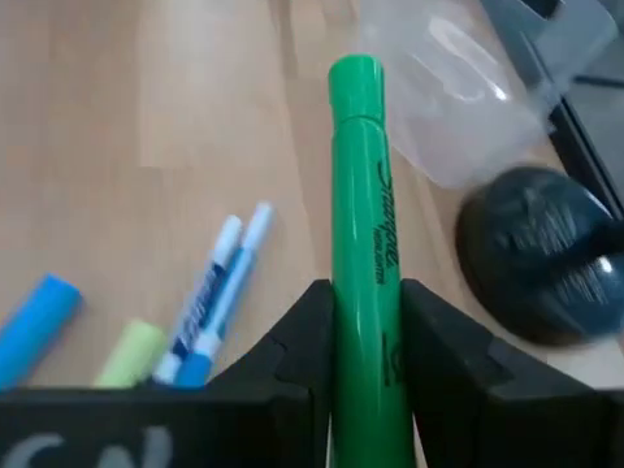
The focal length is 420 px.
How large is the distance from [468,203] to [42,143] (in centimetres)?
26.0

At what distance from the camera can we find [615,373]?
0.911 ft

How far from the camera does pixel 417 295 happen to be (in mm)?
91

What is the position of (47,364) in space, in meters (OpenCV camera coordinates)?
(-0.112, 0.055, 0.179)

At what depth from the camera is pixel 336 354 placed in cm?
9.0

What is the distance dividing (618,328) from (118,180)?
31.5 cm

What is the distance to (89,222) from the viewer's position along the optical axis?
8.27 inches

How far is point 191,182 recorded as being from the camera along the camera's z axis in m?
0.238

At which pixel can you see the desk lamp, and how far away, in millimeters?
(547, 260), 255 millimeters

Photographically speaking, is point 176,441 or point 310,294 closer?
point 176,441

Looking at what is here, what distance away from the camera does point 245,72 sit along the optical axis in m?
0.289

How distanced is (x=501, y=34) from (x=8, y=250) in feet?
1.403

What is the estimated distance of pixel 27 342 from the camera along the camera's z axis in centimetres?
17.2

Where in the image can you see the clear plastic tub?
(462, 96)

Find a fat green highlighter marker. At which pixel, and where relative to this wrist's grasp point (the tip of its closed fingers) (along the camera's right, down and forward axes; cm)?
[360,207], offset (0.0, -2.5, -0.4)

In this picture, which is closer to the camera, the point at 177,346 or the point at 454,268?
the point at 177,346

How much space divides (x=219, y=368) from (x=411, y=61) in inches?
11.32

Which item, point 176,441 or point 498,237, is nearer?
point 176,441

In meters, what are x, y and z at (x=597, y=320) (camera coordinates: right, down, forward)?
(0.179, 0.054, 0.258)

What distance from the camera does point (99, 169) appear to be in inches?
8.81
